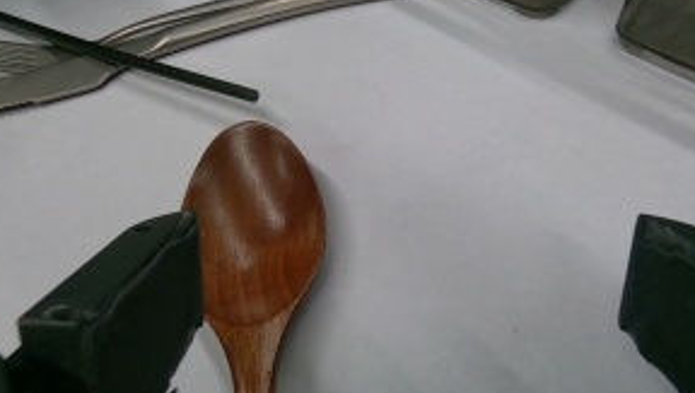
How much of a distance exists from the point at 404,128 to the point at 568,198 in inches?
2.29

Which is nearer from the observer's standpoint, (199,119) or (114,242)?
(114,242)

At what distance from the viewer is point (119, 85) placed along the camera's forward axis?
0.216 metres

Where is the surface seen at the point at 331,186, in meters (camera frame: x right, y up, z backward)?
(-0.005, 0.003, -0.167)

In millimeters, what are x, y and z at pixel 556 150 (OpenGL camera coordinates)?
(67, 15, -166)

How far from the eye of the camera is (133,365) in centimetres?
6.6

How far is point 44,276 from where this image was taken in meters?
0.158

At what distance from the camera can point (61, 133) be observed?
201 millimetres

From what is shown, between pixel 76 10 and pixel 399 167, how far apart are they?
196 mm

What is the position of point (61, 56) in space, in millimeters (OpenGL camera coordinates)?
(-124, 61, -229)

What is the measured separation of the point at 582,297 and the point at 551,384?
0.083 ft

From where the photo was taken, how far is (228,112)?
0.197 meters

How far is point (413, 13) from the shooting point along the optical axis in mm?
225

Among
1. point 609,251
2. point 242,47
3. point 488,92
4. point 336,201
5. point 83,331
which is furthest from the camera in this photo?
point 242,47

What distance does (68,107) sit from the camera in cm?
21.1

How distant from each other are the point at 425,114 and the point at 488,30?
56 mm

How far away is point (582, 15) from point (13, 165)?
8.90 inches

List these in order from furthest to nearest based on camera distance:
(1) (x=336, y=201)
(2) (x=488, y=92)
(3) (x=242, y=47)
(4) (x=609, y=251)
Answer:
(3) (x=242, y=47), (2) (x=488, y=92), (1) (x=336, y=201), (4) (x=609, y=251)

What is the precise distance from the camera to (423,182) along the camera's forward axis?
6.46 inches

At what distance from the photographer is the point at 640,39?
18.6cm

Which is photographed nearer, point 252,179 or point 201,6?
point 252,179

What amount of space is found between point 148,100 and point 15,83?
0.194ft

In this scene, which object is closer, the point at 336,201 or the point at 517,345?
the point at 517,345
